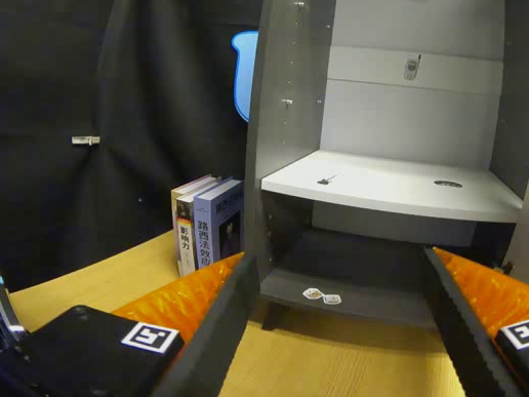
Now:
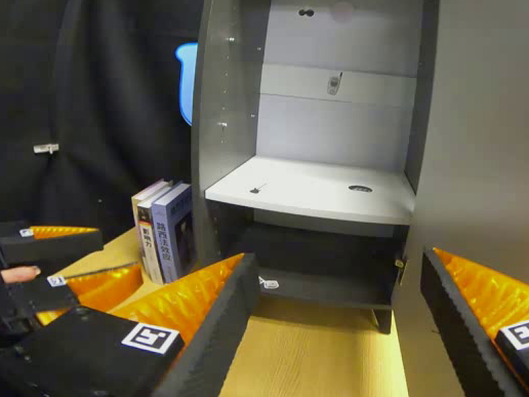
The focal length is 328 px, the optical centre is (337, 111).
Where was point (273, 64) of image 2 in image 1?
[342, 46]
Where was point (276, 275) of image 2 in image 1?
[334, 288]
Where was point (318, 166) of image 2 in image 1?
[392, 161]
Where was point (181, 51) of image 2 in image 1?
[238, 40]
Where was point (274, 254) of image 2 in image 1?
[333, 264]
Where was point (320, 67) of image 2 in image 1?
[395, 49]
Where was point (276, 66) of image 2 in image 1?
[345, 48]
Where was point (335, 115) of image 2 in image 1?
[413, 103]
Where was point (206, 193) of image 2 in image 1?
[263, 183]
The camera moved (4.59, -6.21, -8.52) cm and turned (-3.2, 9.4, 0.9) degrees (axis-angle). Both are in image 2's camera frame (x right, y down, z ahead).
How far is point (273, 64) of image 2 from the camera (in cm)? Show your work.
Match in image 1: (342, 46)
Lens distortion: too large to triangulate
Depth ~ 70.3 cm
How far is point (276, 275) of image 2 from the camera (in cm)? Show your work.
Match in image 1: (334, 288)
Lens distortion: too large to triangulate
Depth ~ 53.6 cm
